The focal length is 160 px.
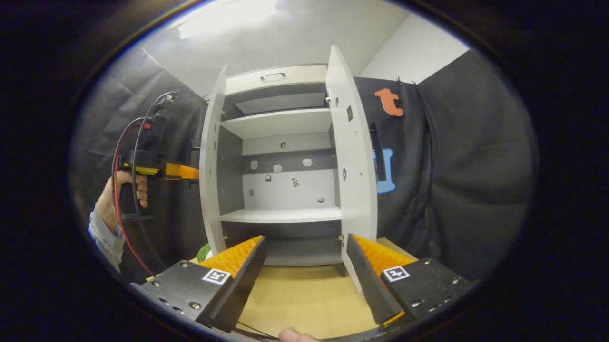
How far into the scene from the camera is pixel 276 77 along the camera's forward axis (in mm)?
547

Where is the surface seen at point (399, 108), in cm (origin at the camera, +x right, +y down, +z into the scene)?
(66.8, -53.7, 83.6)

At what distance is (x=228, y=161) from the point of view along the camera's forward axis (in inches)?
25.09

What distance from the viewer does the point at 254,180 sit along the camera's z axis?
2.687 feet

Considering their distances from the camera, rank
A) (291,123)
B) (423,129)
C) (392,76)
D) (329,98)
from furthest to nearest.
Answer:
(392,76) → (423,129) → (291,123) → (329,98)

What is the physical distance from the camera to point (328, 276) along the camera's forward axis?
49.7 centimetres

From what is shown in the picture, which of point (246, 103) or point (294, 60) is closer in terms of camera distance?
point (246, 103)

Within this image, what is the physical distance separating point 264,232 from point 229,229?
314 mm

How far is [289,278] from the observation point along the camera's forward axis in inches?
19.82

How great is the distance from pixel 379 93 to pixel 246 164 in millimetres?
1059

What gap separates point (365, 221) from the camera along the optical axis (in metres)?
0.273

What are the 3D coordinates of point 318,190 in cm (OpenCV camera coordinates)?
(6.6, 9.3, 80.3)

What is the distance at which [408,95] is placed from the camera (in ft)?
2.687

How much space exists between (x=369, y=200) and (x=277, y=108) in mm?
754

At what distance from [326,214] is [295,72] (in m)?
0.706

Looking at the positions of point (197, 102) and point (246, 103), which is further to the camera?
point (197, 102)

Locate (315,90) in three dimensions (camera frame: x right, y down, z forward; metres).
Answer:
(0.044, -0.443, 0.612)

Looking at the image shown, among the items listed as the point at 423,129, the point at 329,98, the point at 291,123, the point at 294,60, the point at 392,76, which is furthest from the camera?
the point at 294,60

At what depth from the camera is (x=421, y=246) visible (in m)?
0.807

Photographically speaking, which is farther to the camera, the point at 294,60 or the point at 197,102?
the point at 294,60

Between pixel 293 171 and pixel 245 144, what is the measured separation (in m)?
0.335

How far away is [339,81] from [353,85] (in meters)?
0.098

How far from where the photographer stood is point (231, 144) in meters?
0.671
